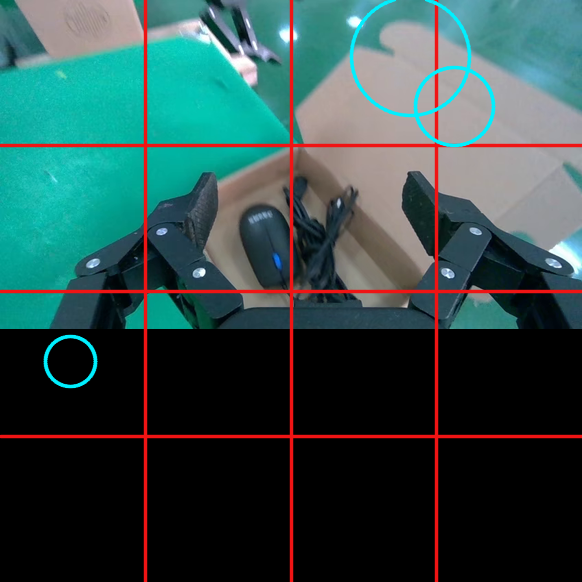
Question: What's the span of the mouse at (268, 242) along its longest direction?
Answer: 9.8 cm

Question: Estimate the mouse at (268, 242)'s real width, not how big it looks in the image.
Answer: 5.7 cm

